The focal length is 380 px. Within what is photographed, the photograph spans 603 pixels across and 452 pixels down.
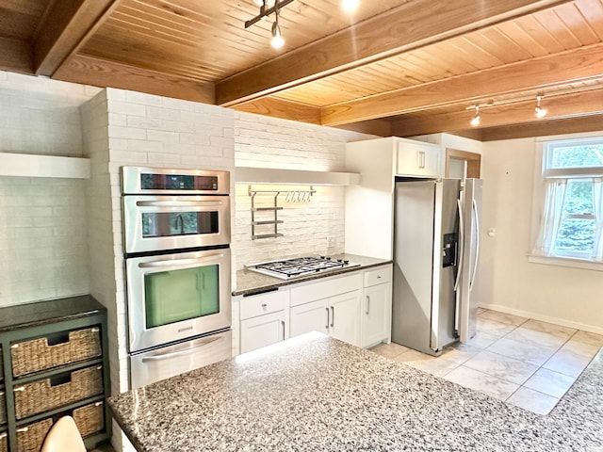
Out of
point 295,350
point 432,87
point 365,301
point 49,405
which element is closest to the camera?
point 295,350

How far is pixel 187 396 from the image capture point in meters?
1.31

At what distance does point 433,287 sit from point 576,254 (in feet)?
7.12

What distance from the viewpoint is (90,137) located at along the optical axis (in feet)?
8.24

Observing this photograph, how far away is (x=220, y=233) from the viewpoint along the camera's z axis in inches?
108

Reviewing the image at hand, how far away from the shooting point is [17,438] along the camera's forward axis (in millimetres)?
2180

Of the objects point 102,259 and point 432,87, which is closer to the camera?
point 102,259

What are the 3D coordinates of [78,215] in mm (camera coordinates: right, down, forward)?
(-1561, -76, 2666)

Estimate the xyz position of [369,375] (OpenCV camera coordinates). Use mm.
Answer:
(260, 569, 1451)

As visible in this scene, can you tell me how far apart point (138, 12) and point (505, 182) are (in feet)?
16.1

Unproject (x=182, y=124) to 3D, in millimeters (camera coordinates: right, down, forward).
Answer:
(-803, -682, 2564)

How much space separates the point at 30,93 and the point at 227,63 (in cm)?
130

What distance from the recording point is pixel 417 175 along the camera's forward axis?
4320 mm

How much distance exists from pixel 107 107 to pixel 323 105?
93.1 inches

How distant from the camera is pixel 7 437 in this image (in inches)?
84.4

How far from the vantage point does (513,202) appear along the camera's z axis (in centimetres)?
514

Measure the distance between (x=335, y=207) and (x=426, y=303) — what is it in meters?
1.45

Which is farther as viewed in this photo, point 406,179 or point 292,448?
point 406,179

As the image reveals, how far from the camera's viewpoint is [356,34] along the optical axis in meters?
2.12

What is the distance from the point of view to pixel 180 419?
117cm

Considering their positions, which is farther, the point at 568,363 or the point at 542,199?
the point at 542,199

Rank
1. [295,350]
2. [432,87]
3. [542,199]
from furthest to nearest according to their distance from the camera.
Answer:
[542,199], [432,87], [295,350]

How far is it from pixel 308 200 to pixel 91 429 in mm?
2735
